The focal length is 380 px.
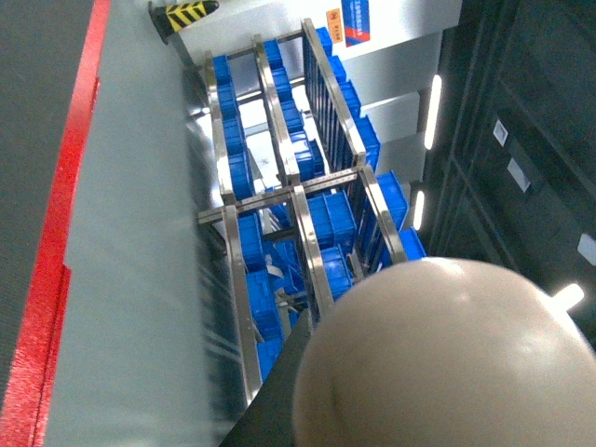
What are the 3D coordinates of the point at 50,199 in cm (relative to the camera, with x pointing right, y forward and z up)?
(-21.2, 31.0, 2.7)

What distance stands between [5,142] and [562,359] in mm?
355

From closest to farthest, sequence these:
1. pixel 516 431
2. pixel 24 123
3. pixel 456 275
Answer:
pixel 516 431 → pixel 456 275 → pixel 24 123

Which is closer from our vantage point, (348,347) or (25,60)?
(348,347)

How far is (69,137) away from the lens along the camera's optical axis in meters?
0.36

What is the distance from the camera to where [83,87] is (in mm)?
408

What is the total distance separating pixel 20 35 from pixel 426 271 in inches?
16.24

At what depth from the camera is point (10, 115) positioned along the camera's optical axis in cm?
29.1

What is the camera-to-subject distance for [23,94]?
0.31m

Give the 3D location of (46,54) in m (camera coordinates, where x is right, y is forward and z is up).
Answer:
(-0.250, 0.359, 0.172)

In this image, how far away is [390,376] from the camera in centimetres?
7.6

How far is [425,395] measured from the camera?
72 mm

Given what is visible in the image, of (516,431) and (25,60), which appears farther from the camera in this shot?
(25,60)

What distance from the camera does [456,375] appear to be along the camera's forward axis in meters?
0.07

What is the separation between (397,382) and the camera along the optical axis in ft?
0.25

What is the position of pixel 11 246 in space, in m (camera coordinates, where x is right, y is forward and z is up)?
(-0.204, 0.258, -0.010)

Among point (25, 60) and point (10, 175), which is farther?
point (25, 60)

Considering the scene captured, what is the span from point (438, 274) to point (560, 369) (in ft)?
0.10

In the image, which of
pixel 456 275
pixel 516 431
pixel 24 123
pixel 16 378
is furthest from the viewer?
pixel 24 123

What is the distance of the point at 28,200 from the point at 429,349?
0.32 meters

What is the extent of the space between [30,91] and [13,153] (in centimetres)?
7.3

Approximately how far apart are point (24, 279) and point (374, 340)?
0.912ft

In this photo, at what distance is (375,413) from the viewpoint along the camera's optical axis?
7.5cm
